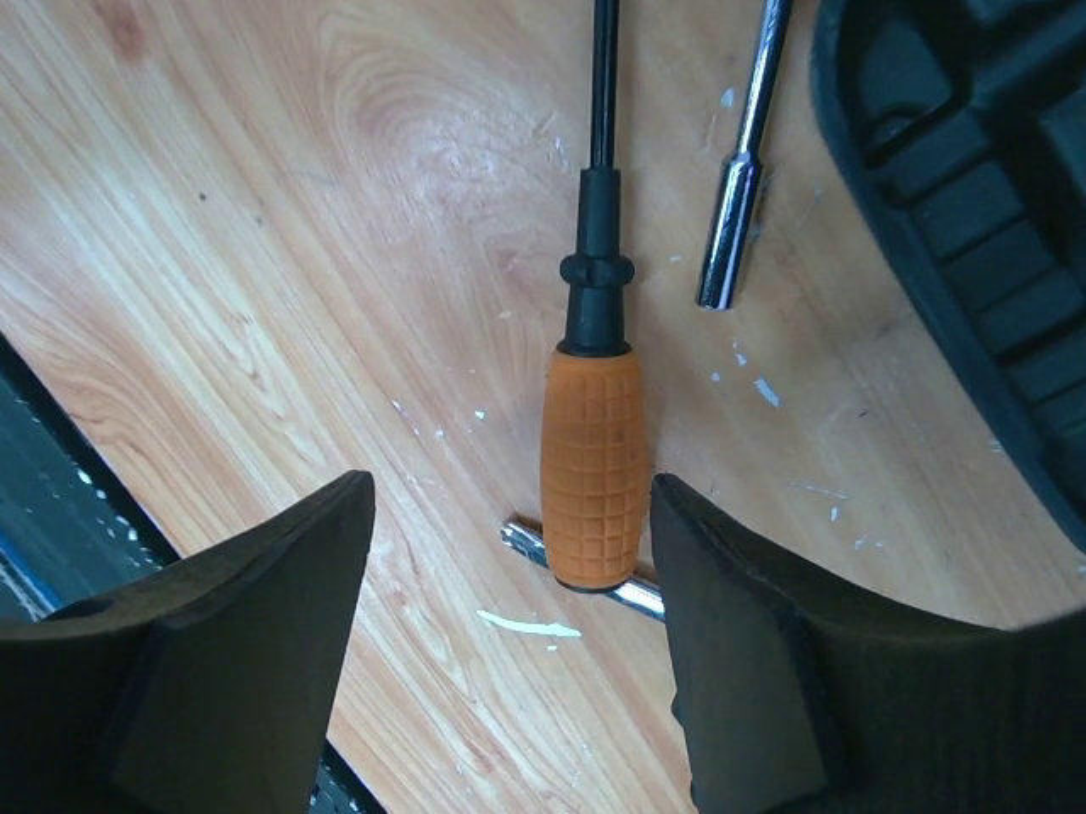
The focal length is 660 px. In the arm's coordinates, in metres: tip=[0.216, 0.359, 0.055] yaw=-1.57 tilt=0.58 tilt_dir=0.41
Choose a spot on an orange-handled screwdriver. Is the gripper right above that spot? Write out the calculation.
Orange-handled screwdriver: at (594, 457)
Going straight down, the gripper lands at: (533, 453)
Offset right in the picture ≈ 0.016 m
Offset up in the picture ≈ 0.002 m
Picture right, in the arm's axes = (cos(yaw), sin(yaw)) = (cos(-1.57), sin(-1.57)) = (0.001, -1.000)
Picture up, in the arm's axes = (-sin(yaw), cos(yaw)) = (1.000, 0.001)
Move = offset right × picture right + offset up × picture up = 0.016 × (0.001, -1.000) + 0.002 × (1.000, 0.001) = (0.002, -0.016) m
Target = tip + move = (0.216, 0.359) + (0.002, -0.016) = (0.218, 0.343) m
Length of the move = √(0.002² + (-0.016)²) = 0.016 m
Lined up (within 0.02 m)? 0.016 < 0.02, so yes
